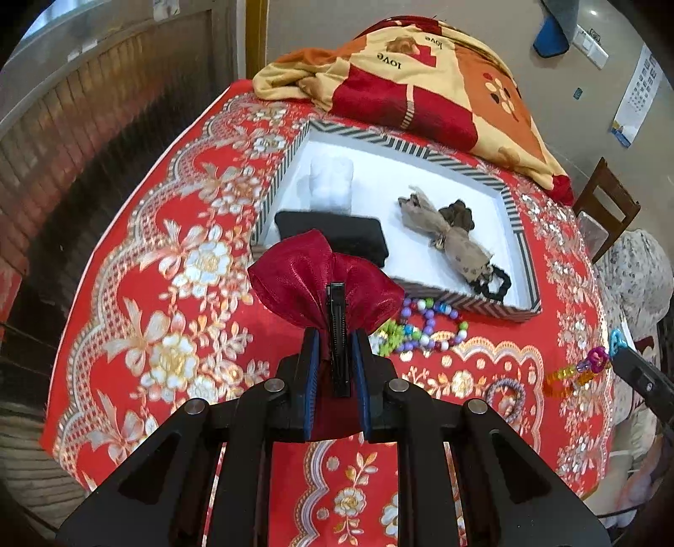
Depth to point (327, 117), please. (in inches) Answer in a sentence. It's roughly 15.4 in from the lens.
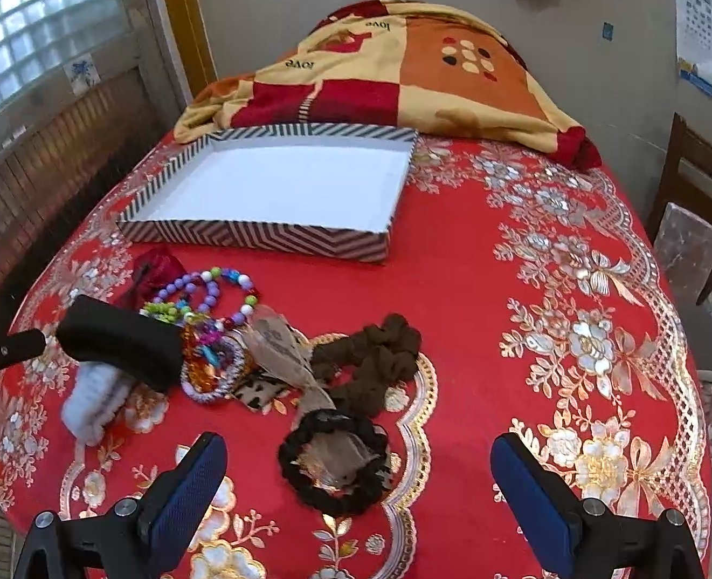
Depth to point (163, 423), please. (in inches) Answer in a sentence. It's roughly 8.0 in from the lens.
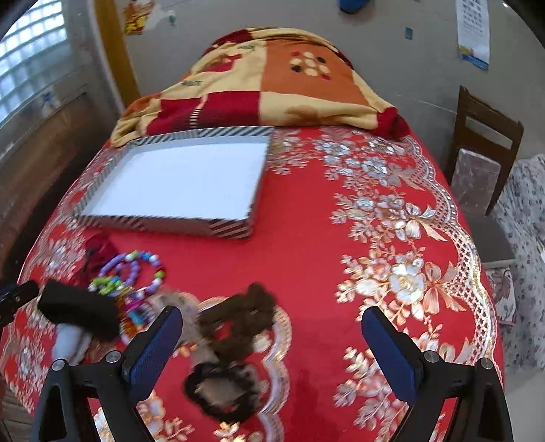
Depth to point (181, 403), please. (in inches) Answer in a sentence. It's roughly 5.8 in from the lens.
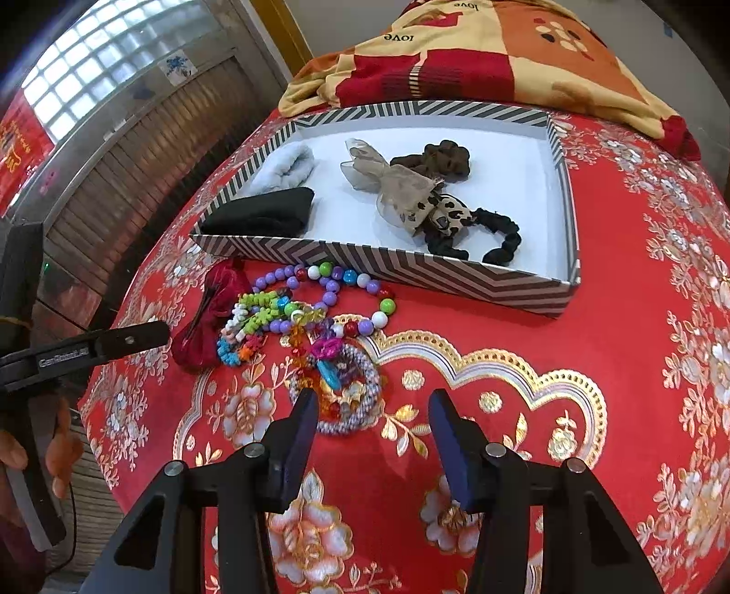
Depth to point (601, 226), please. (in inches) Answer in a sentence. It's roughly 6.1 in from the lens.
